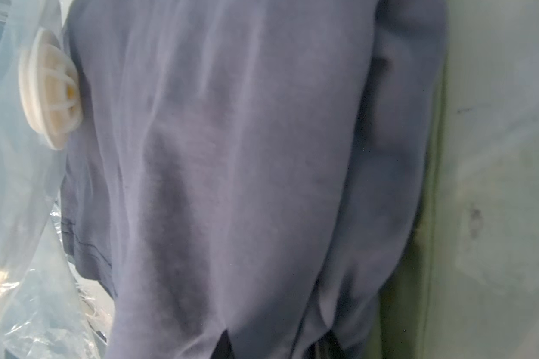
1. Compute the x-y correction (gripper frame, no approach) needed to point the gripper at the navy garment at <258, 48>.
left 0.4 cm / up 8.1 cm
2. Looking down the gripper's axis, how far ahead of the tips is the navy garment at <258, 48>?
approximately 1.1 cm
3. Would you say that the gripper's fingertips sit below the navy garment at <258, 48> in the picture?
yes
